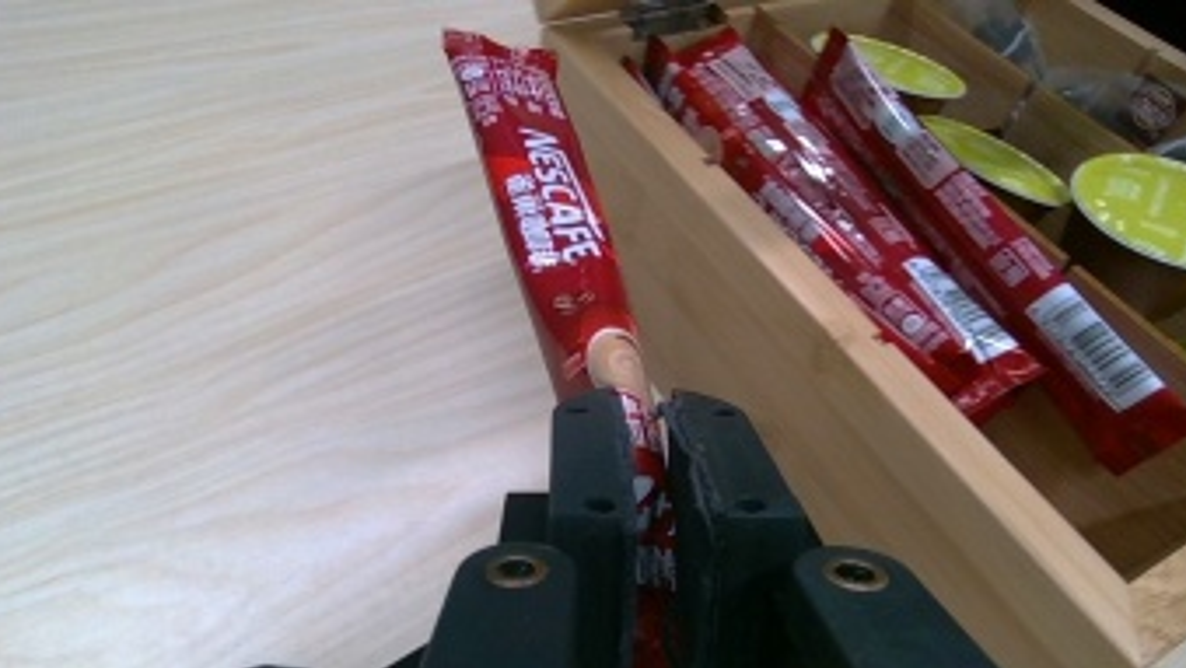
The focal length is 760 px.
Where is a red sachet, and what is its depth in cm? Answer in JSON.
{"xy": [1135, 417], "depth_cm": 18.1}
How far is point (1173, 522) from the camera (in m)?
0.20
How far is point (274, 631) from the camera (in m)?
0.19
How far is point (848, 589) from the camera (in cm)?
7.0
